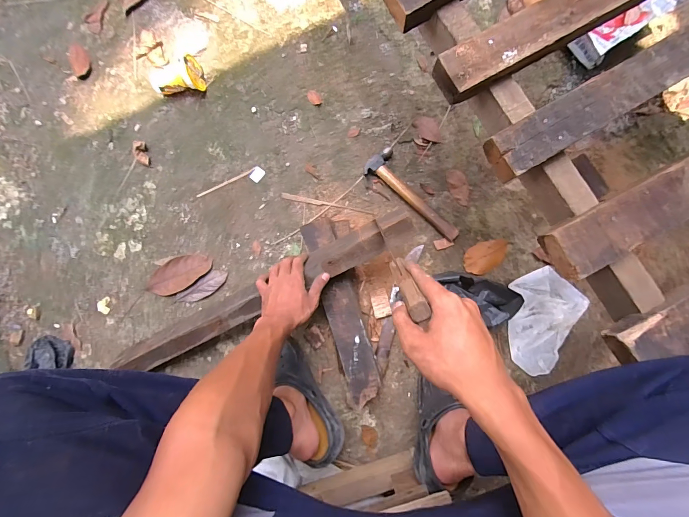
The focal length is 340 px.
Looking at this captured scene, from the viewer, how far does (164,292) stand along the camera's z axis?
73.3 centimetres

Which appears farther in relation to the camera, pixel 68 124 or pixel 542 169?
pixel 68 124

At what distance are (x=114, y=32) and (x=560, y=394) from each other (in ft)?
3.643

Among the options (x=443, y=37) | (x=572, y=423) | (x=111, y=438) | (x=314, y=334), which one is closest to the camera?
(x=111, y=438)

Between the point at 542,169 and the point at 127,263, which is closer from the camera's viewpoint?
the point at 542,169

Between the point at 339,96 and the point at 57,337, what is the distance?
0.808 m

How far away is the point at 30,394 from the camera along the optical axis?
22.9cm

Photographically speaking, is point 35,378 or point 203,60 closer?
point 35,378

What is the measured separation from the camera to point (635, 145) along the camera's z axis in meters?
0.754

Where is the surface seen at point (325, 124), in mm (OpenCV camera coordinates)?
(-43, -299, 763)

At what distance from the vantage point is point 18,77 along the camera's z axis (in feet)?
2.496

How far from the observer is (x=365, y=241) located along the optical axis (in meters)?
0.572

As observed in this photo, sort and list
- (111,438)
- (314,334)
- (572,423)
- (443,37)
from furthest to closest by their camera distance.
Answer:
(314,334), (443,37), (572,423), (111,438)

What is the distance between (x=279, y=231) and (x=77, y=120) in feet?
1.686

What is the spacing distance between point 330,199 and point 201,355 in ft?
1.430

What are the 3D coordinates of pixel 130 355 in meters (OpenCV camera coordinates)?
(-0.421, 0.191, 0.671)

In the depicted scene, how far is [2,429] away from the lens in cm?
20.6

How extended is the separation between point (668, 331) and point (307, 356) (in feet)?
1.885

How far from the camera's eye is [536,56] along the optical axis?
43.9 cm

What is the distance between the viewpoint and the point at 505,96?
45.9 cm

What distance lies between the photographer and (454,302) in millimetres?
308

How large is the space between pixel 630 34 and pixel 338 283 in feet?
2.579

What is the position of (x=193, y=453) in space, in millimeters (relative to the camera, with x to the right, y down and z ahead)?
(-113, 145, 255)
